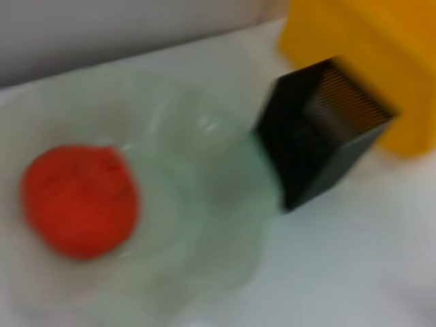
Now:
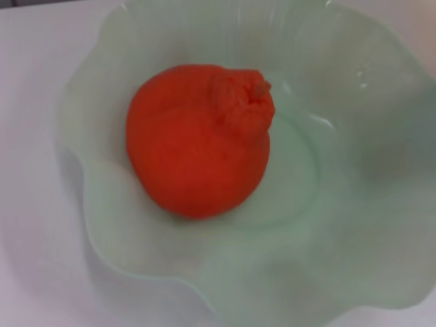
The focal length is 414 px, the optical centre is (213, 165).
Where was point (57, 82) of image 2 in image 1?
out of view
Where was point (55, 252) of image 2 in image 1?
out of view
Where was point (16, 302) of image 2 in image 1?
out of view
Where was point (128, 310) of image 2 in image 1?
out of view
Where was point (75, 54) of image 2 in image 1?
out of view
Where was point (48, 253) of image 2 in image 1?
out of view
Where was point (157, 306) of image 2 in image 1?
out of view
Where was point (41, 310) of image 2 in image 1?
out of view
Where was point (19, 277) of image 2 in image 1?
out of view
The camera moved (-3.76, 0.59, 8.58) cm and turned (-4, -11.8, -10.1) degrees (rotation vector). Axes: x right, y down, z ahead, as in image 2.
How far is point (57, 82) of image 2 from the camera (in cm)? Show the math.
In image 1: out of view, so can't triangulate
Estimated depth ≈ 27.6 cm
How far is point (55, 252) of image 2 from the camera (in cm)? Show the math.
In image 1: out of view, so can't triangulate
Estimated depth ≈ 22.5 cm
